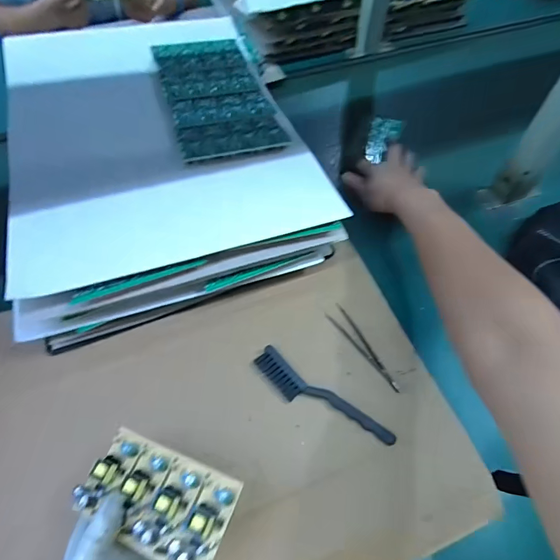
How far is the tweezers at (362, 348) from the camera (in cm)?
45.6
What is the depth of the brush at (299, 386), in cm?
42.3
